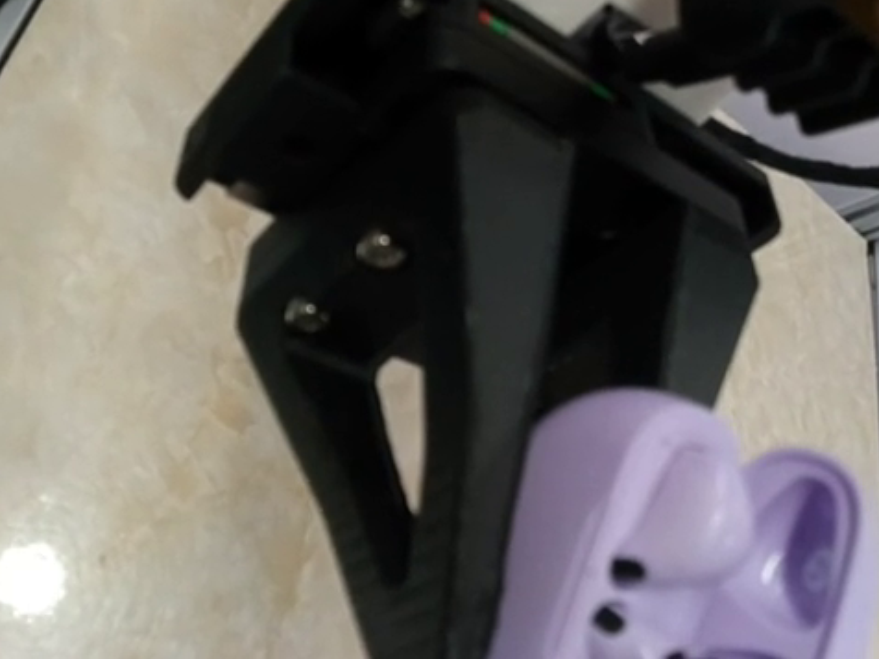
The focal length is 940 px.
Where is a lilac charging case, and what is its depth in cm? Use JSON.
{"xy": [794, 599], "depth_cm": 10.7}
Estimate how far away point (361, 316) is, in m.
0.149
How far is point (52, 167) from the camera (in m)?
0.353
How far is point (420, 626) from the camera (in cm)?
11.0
